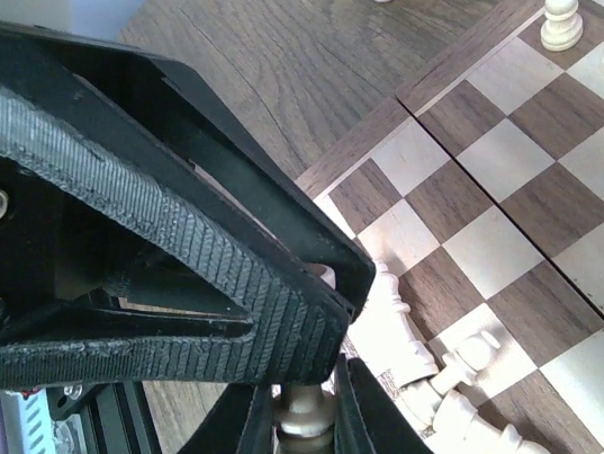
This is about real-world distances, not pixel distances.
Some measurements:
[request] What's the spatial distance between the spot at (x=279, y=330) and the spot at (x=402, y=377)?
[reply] 11.8 cm
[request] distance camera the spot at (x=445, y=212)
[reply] 20.0 cm
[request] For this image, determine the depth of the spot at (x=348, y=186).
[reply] 23.2 cm
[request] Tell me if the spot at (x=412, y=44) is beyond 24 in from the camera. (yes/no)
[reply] no
